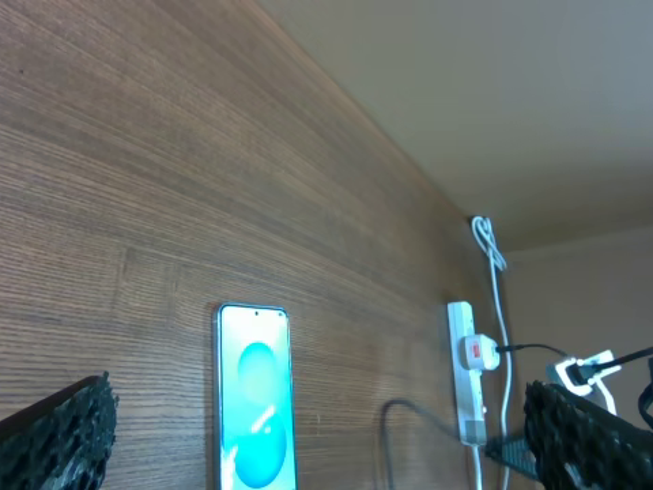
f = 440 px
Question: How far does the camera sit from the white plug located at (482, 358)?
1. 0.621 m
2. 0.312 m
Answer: 1.

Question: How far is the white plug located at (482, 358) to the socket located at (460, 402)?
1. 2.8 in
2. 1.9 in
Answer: 1.

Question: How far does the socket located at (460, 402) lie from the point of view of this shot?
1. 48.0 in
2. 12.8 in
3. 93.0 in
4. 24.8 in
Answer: 4.

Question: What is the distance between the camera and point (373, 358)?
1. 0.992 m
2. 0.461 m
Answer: 2.

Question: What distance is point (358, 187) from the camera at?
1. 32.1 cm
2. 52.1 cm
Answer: 2.

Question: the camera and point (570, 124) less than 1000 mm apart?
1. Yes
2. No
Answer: 1.

